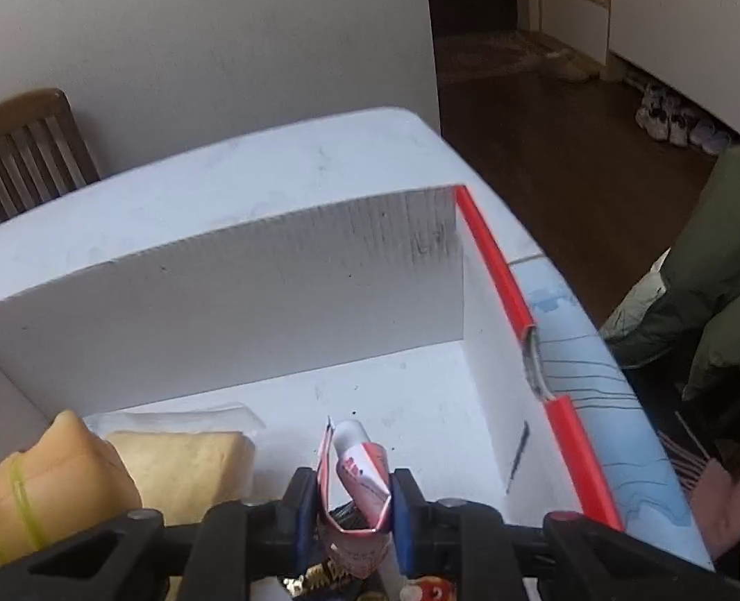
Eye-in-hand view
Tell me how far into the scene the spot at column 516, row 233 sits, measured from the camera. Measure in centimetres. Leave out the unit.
35.4
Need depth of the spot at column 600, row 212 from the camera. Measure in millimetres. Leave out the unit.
1510
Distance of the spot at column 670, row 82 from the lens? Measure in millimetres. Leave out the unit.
1777
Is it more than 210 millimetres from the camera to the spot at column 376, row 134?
Yes.
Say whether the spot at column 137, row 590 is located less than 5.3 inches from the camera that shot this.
Yes.
